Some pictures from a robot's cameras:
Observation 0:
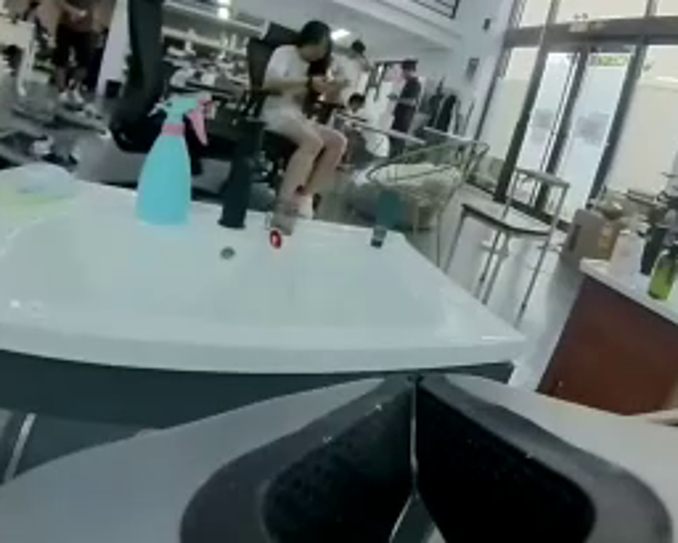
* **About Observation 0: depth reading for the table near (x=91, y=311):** 0.4 meters
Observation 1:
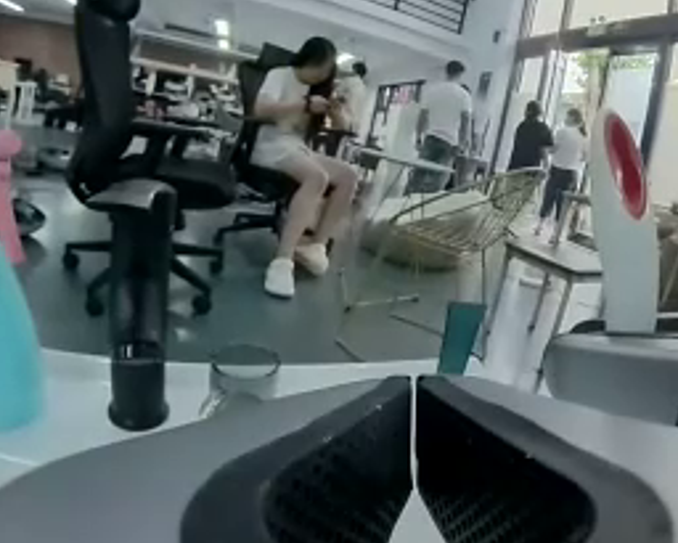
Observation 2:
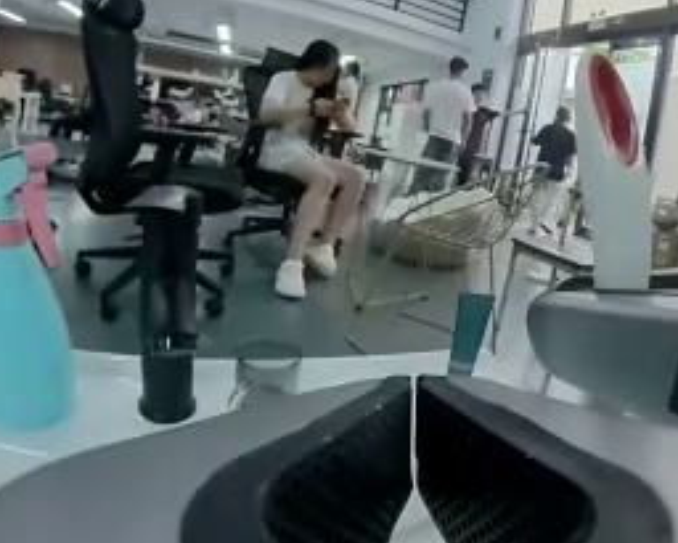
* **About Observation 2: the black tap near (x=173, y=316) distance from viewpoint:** 0.2 meters
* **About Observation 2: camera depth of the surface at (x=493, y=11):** 4.9 meters
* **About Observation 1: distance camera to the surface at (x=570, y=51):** 4.0 meters
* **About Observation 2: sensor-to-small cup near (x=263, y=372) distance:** 0.3 meters
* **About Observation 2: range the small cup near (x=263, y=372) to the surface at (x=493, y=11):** 6.5 meters
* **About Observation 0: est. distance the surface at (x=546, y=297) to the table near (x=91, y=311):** 2.5 meters
